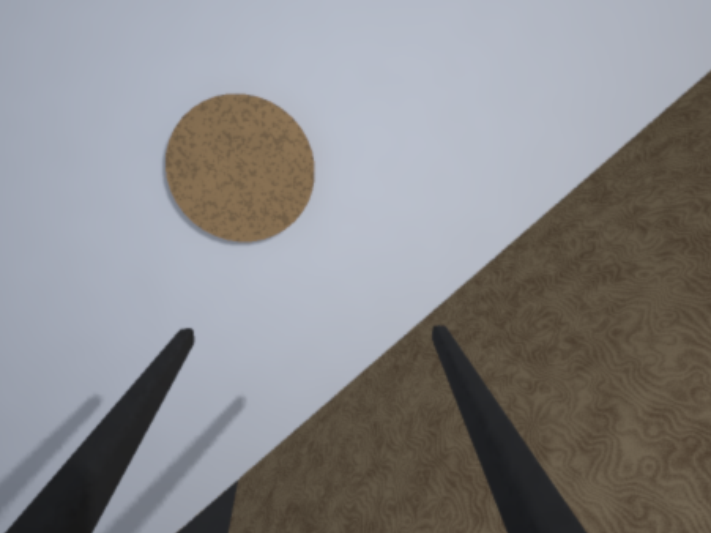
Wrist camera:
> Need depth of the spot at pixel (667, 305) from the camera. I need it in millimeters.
364 millimeters
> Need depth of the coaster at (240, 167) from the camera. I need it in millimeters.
255 millimeters
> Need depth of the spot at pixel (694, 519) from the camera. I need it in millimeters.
266 millimeters
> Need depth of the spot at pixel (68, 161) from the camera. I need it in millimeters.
245 millimeters
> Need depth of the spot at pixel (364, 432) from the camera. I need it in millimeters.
533 millimeters
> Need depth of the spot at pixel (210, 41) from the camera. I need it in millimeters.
230 millimeters
